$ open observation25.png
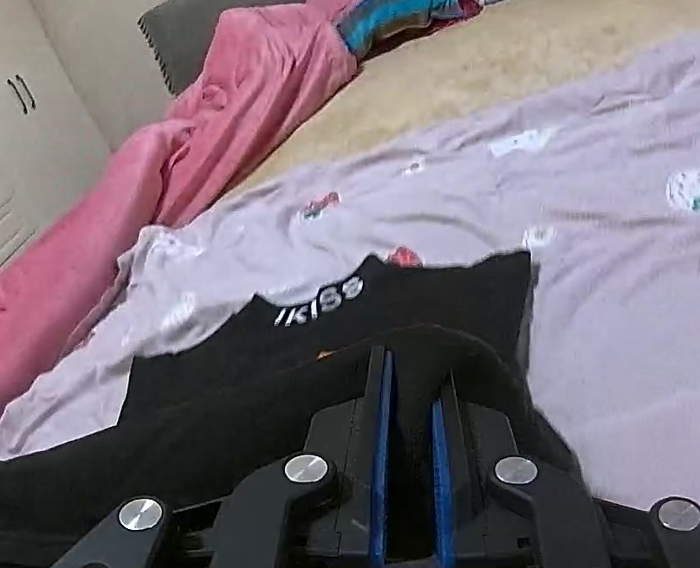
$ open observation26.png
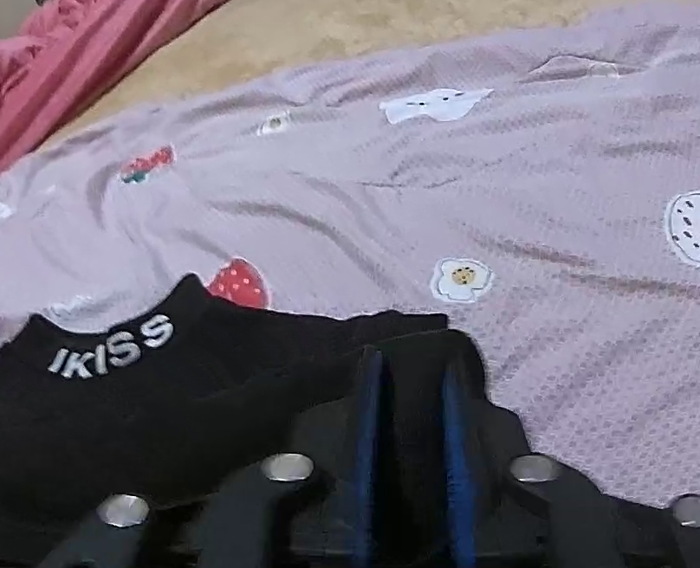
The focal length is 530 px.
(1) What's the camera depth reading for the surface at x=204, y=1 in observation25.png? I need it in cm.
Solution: Estimated at 208.4 centimetres.
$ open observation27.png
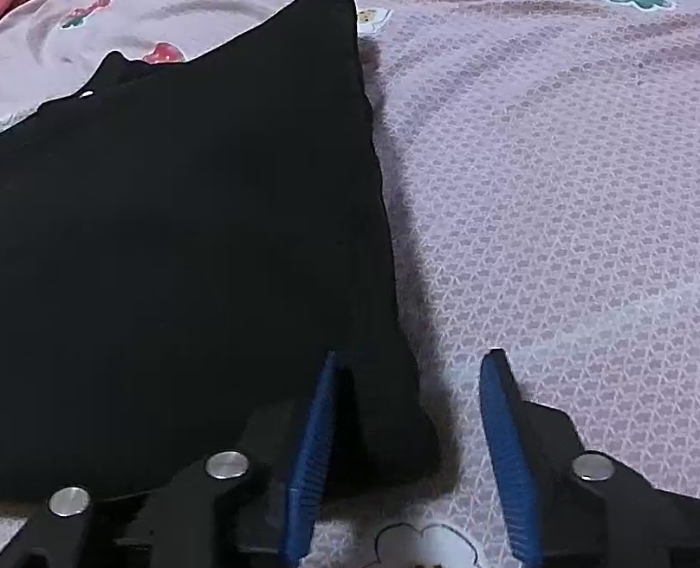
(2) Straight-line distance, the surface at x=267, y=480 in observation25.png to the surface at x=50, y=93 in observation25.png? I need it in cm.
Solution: Best guess: 318.8 centimetres.
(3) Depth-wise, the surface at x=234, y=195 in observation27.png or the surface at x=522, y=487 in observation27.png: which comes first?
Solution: Looks like the surface at x=522, y=487 in observation27.png.
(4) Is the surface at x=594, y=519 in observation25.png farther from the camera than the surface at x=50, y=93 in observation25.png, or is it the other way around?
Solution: The farther one is the surface at x=50, y=93 in observation25.png.
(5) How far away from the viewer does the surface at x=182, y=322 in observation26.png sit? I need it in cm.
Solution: 29.4 centimetres.
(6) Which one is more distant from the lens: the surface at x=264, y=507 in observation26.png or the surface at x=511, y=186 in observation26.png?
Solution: It would be the surface at x=511, y=186 in observation26.png.
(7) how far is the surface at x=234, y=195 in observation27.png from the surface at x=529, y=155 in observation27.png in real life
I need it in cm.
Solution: 10.2 centimetres or so.
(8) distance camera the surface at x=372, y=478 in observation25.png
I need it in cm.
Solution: The camera is 8.0 centimetres from the surface at x=372, y=478 in observation25.png.
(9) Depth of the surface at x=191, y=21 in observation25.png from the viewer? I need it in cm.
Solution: The depth is 213.2 centimetres.
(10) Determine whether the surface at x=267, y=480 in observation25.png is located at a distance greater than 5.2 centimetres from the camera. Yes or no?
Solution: yes
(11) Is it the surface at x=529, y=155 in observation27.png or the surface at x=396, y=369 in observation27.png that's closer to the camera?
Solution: The surface at x=396, y=369 in observation27.png is closer.
